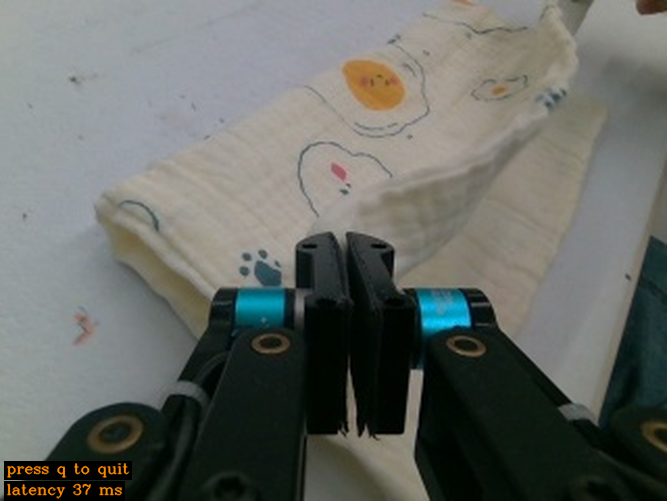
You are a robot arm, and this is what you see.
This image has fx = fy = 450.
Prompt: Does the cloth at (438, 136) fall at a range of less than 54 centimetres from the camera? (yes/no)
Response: yes

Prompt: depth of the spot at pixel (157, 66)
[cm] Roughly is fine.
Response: 23

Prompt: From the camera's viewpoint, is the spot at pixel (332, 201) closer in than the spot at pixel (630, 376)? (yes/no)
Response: yes

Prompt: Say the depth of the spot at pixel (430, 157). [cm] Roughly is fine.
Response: 23

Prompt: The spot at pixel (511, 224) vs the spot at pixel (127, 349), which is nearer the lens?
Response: spot at pixel (127, 349)

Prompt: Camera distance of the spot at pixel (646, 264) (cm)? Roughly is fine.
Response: 34

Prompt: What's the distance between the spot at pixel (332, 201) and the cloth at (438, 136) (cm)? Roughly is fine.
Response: 9

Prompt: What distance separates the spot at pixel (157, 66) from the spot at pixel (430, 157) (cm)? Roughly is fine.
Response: 15

